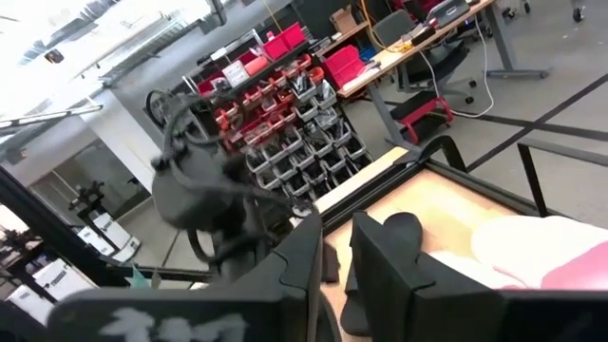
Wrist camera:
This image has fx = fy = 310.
> Which of the pink slide near (x=541, y=252) or pixel (x=180, y=44) is the shorter distance from the camera?
The pink slide near (x=541, y=252)
> Which of pixel (x=265, y=69) or pixel (x=37, y=251) is the shorter distance from the camera?
Pixel (x=265, y=69)
> Which of pixel (x=531, y=47) or pixel (x=491, y=147) is the shorter distance from the camera?
Pixel (x=491, y=147)
> Which of pixel (x=64, y=293) or pixel (x=33, y=146) is the shorter distance from the camera?
Pixel (x=64, y=293)
